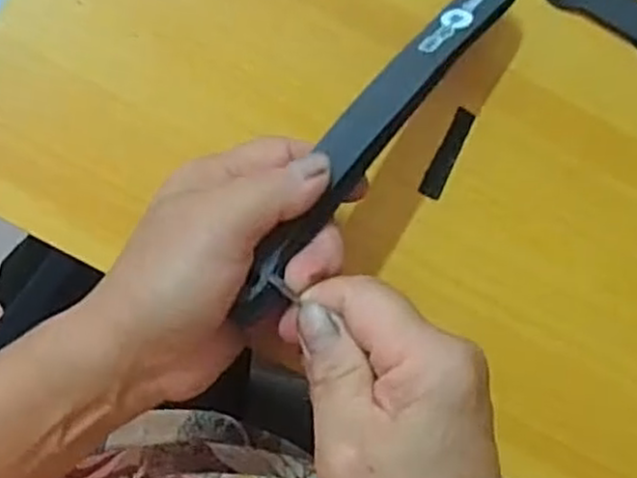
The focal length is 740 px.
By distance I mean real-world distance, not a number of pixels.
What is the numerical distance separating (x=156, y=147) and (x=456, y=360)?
0.168 m

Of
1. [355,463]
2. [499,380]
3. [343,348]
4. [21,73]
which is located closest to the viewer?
[355,463]

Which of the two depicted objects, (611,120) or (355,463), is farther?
(611,120)

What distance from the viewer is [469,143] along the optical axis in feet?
1.175

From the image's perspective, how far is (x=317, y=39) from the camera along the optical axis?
34.4 cm

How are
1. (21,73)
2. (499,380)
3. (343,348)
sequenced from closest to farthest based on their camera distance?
(343,348) → (21,73) → (499,380)

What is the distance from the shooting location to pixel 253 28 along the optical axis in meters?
0.338

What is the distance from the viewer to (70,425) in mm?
266

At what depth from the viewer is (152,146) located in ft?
1.080

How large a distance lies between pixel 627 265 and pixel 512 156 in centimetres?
7.6

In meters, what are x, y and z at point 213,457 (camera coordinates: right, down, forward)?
(-0.052, 0.108, 0.359)

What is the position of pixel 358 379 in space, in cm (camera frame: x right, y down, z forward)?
(1.3, 4.8, 25.3)

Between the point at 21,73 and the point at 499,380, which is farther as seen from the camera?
the point at 499,380

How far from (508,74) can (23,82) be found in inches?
8.76

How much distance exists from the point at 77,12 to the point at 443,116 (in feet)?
0.569

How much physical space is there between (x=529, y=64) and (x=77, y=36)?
0.686 ft

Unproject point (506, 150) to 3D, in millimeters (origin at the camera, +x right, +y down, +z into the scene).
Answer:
(86, -41, 362)

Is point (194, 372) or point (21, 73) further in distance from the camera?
point (21, 73)

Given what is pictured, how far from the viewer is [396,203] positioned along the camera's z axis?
1.151 ft

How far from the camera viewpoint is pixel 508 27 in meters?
0.362

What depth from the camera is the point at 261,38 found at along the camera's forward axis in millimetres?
339

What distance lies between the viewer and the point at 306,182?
27.0cm

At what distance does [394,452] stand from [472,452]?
1.00 inches
